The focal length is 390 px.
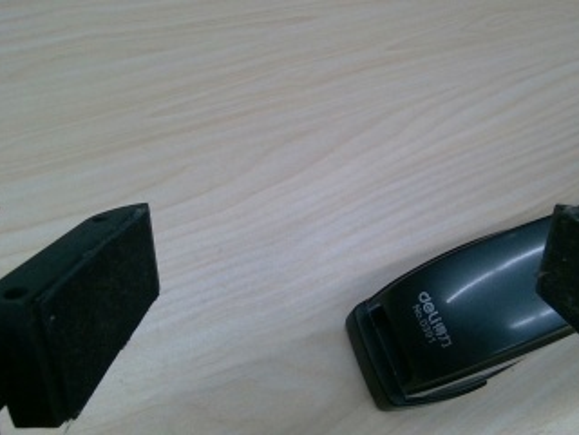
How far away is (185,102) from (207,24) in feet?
0.278

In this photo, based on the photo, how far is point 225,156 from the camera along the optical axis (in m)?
0.237

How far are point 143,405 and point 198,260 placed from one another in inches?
2.67

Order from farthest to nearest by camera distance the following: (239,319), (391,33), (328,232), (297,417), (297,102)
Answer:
(391,33) > (297,102) > (328,232) > (239,319) > (297,417)

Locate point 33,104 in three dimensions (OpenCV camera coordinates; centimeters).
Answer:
(-15.9, -7.1, 25.7)

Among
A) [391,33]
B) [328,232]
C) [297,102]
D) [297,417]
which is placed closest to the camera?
[297,417]

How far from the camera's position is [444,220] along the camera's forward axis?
0.216 metres

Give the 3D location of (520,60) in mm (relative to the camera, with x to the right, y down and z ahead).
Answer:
(180, -123, 292)

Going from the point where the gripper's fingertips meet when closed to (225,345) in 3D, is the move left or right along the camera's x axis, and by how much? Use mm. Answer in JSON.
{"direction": "left", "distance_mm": 47}

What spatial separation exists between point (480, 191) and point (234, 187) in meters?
0.145

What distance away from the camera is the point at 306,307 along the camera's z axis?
19.0 centimetres

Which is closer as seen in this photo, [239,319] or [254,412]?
[254,412]

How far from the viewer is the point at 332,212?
217 mm

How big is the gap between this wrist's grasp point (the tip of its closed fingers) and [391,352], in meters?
0.074

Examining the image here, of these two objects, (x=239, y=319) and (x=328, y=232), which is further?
(x=328, y=232)

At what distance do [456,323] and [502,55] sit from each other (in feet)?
0.817

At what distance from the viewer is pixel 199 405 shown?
168mm

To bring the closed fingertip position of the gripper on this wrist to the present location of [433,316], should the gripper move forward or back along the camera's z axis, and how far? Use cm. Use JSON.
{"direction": "forward", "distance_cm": 3.5}

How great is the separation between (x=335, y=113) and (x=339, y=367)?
159 mm

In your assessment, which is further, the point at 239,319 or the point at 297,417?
the point at 239,319

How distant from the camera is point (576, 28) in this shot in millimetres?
317

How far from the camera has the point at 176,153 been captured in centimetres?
23.7

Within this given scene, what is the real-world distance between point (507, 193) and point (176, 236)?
0.629ft

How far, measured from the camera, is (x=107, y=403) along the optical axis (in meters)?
0.168

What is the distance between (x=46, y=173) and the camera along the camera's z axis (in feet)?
0.751

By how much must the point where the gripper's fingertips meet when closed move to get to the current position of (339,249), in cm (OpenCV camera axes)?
(0.8, 1.5, 9.6)

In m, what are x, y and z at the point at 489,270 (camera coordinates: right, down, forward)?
(0.080, 0.021, 0.151)
